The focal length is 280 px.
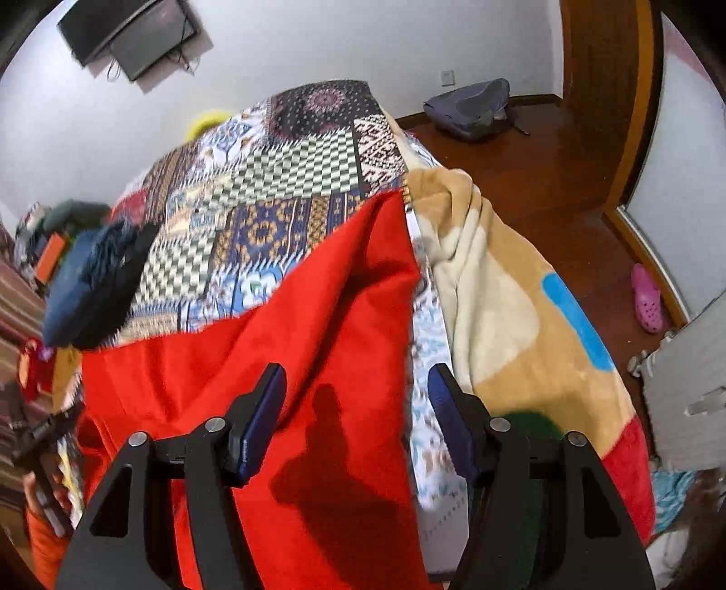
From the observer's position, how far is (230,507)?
4.6cm

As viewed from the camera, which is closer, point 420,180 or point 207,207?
point 420,180

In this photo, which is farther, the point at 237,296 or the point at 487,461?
the point at 237,296

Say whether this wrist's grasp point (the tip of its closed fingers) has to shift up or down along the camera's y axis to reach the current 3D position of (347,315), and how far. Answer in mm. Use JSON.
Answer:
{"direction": "up", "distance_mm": 28}

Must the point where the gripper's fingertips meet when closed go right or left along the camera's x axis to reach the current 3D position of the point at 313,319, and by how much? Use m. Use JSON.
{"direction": "left", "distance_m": 0.024}

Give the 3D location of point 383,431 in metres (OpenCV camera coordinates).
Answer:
(0.014, 0.062, 0.123)

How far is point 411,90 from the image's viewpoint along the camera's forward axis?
1.150 metres

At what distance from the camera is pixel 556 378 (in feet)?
0.466

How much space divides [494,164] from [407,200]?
1.071m

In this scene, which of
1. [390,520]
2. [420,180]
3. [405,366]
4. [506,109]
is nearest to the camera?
[390,520]

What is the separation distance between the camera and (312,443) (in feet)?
0.415

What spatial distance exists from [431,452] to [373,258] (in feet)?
0.391

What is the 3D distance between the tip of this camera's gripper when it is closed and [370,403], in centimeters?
1.6

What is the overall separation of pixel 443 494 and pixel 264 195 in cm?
44.3

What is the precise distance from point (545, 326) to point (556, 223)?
922 millimetres

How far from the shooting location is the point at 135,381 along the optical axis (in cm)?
24.5

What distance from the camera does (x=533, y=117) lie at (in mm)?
1132

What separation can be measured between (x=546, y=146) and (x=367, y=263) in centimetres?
146.8

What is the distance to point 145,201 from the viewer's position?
515 millimetres

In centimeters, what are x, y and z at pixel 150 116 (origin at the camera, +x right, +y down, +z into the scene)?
(-101.2, -91.4, 87.5)

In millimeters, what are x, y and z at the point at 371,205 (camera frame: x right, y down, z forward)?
(11, -63, 176)

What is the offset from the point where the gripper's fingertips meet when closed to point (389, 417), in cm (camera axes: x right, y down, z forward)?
(1.6, 2.0, -0.2)

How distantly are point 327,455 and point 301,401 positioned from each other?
36 mm

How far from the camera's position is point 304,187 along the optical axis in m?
0.414

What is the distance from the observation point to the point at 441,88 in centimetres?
115.0

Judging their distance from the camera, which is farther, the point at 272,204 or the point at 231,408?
the point at 272,204

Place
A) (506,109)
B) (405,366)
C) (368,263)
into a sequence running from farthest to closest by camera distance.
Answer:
(506,109)
(368,263)
(405,366)
